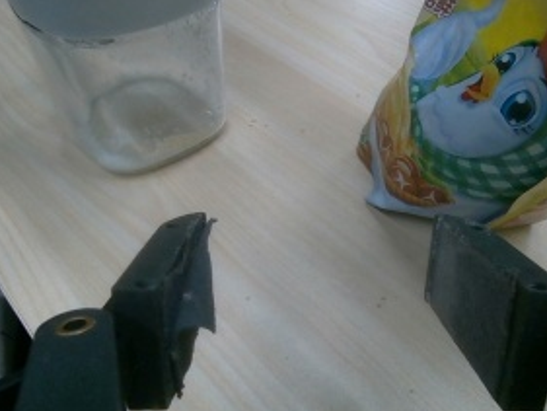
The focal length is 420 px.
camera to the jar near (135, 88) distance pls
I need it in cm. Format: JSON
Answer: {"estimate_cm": 16.9}
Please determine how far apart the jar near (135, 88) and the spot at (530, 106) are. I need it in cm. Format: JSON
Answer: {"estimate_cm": 13.7}
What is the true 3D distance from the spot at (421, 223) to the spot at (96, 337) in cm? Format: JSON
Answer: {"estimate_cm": 15.5}
